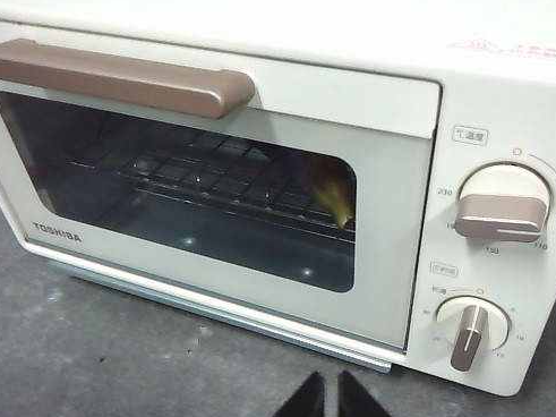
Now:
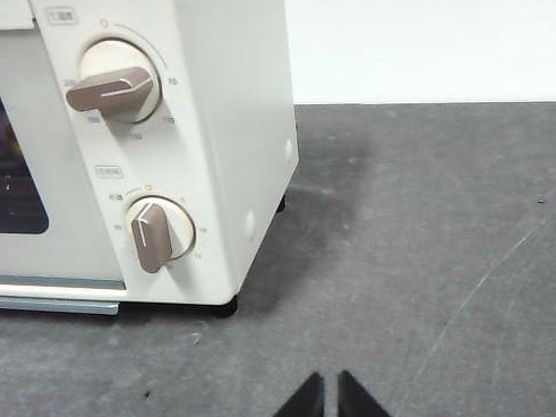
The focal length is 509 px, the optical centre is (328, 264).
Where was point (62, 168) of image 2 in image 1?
[391, 251]
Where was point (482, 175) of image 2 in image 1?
out of view
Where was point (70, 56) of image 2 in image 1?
[460, 170]
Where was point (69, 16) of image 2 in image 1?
[479, 137]
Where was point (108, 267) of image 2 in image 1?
[393, 334]
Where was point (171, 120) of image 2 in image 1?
[544, 247]
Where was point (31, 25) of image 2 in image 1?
[429, 135]
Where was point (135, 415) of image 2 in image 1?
out of view
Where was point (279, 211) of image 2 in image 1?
hidden
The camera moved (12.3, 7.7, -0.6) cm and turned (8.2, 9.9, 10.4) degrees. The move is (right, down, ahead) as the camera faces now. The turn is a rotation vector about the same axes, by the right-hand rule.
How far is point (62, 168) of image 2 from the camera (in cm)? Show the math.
In image 1: (391, 251)
Lens distortion: small
Corrected for the turn = (391, 251) rotated by (-8.2, -9.9, -10.4) degrees = (306, 321)
Parallax in x = 306 - 62 = 244 px
Pixels from centre = 306 - 328 = -22 px
Depth = (focal length × move right - pixels from centre × move ahead) / parallax = (509 × 12.3 - (-22) × (-0.6)) / 244 = (6260.7 - 13.2) / 244 = 6247.5 / 244 = 25.6 cm
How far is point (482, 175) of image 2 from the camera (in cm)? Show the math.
In image 1: out of view, so can't triangulate
Estimated depth ≈ 48.6 cm
